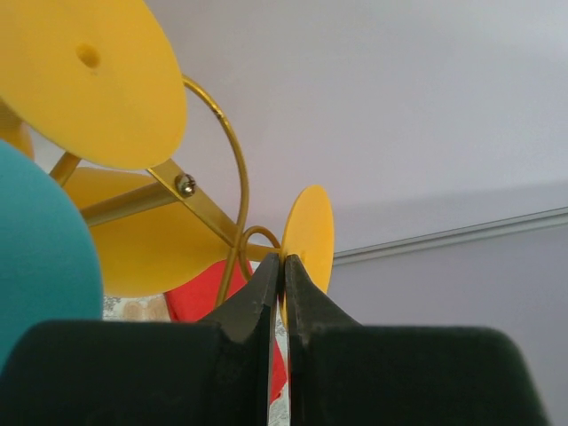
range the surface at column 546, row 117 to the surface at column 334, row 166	23 cm
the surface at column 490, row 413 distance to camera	3 cm
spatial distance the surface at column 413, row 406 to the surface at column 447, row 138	42 cm
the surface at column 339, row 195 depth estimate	54 cm
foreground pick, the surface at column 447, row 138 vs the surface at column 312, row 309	the surface at column 312, row 309
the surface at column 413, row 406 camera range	3 cm
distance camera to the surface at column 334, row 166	44 cm
